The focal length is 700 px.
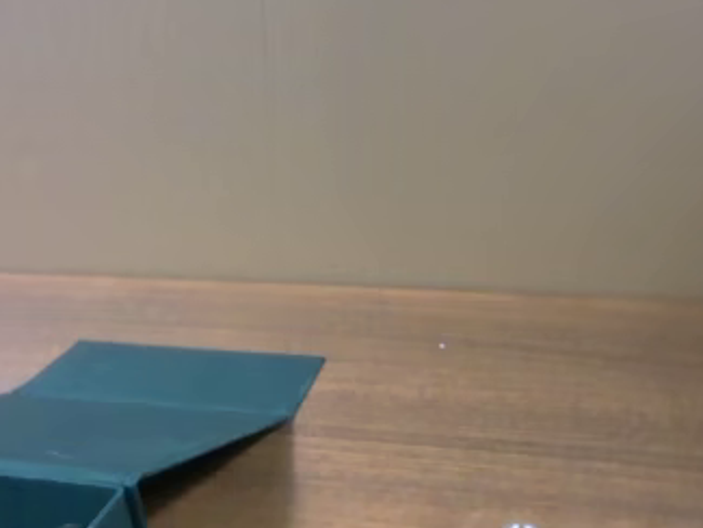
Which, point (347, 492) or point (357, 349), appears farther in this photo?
point (357, 349)

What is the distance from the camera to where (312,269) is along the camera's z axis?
2.199 ft

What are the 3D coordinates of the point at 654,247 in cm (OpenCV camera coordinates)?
(26.6, -1.5, 58.7)

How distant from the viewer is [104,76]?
0.64 metres

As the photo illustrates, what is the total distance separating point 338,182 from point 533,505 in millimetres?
349

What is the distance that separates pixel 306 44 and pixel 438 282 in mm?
233

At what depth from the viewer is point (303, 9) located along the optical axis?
58.2 cm

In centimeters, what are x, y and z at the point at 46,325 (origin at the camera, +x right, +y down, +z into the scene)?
(-25.0, 5.3, 62.2)

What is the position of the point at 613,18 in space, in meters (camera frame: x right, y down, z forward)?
(0.202, -0.189, 0.527)

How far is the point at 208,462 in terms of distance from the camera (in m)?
0.43

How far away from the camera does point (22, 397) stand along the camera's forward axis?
20.14 inches

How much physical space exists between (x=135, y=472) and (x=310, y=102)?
0.39 m

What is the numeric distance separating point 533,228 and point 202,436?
1.117ft

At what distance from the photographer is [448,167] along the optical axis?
1.978 feet

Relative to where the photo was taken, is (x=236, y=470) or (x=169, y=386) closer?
(x=236, y=470)

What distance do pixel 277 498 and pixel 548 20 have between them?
40.1cm

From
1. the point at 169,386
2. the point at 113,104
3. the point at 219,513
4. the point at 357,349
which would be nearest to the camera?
the point at 219,513

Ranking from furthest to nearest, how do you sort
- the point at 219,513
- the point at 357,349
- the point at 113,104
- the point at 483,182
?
the point at 113,104, the point at 483,182, the point at 357,349, the point at 219,513

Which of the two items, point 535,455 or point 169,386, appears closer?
point 535,455

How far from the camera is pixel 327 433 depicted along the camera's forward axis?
17.57 inches

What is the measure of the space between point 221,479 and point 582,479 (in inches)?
8.23

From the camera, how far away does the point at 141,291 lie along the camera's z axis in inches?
26.73

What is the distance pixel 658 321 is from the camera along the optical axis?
1.830 ft
